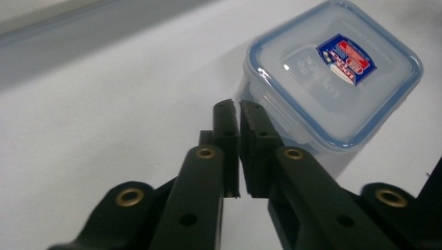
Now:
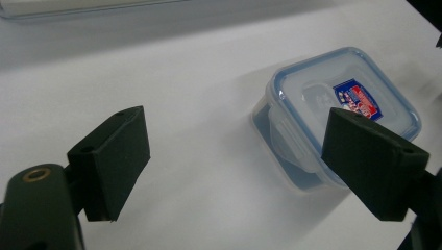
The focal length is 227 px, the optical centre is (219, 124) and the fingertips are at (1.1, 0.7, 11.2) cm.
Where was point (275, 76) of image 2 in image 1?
[250, 49]
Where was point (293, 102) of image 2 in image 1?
[273, 73]
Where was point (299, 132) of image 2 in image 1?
[284, 104]
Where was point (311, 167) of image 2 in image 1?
[302, 138]
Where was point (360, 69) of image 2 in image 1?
[346, 21]
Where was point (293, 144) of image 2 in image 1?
[280, 117]
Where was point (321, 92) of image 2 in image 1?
[304, 56]
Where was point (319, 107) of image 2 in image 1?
[302, 73]
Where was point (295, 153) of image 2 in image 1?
[284, 126]
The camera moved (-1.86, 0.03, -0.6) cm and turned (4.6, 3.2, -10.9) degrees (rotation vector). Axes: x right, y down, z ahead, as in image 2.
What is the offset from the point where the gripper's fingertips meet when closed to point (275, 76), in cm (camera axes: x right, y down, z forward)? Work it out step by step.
Same point in image 1: (250, 49)
Lens distortion: small
Corrected for the turn = (250, 49) rotated by (-4.6, -3.2, 10.9) degrees = (248, 75)
Disparity in x = 248 - 275 = -27 px
Pixels from centre = 248 - 219 = 29 px
Depth = (focal length × move right - pixels from centre × move ahead) / disparity = (227 × (-1.86) - 29 × (-0.6)) / (-27) = (-422.22 - (-17.4)) / (-27) = -404.82 / (-27) = 15.0 cm
Right of the camera = (x - centre x) × depth / focal length = (275 - 219) × 15.0 / 227 = 3.7 cm
Down from the camera = (y - centre y) × depth / focal length = (76 - 124) × 15.0 / 227 = -3.2 cm
Offset = (right, down, depth) - fingertips = (3.7, -3.2, 15.0) - (1.1, 0.7, 11.2) = (2.6, -3.9, 3.8) cm
Between the fingers? no
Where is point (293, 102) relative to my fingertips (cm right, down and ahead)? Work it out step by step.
Same point in image 1: (273, 73)
Lens distortion: small
Corrected for the turn = (273, 73) rotated by (-4.6, -3.2, 10.9) degrees = (266, 102)
Disparity in x = 266 - 293 = -27 px
Pixels from centre = 266 - 219 = 47 px
Depth = (focal length × move right - pixels from centre × move ahead) / disparity = (227 × (-1.86) - 47 × (-0.6)) / (-27) = (-422.22 - (-28.2)) / (-27) = -394.02 / (-27) = 14.6 cm
Right of the camera = (x - centre x) × depth / focal length = (293 - 219) × 14.6 / 227 = 4.8 cm
Down from the camera = (y - centre y) × depth / focal length = (102 - 124) × 14.6 / 227 = -1.4 cm
Offset = (right, down, depth) - fingertips = (4.8, -1.4, 14.6) - (1.1, 0.7, 11.2) = (3.7, -2.1, 3.4) cm
Between the fingers? no
